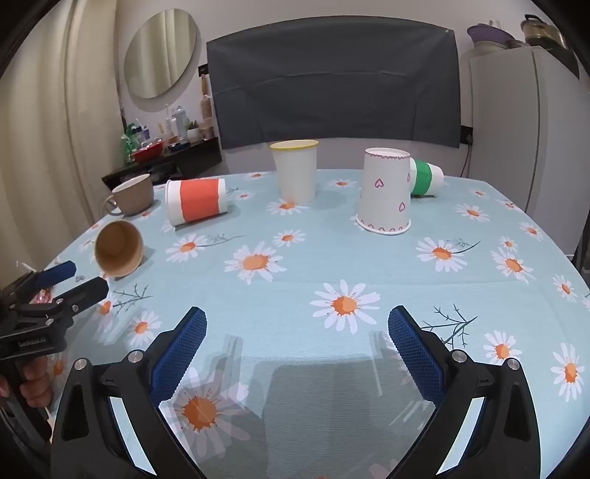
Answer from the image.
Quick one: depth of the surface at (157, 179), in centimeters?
About 92.1 cm.
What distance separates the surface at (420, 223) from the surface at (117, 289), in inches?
About 15.5 in apart.
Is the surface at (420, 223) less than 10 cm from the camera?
No.
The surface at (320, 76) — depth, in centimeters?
The camera is 75.4 cm from the surface at (320, 76).
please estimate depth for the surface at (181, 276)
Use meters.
Approximately 0.222 m.
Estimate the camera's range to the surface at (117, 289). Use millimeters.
Maybe 208 mm.
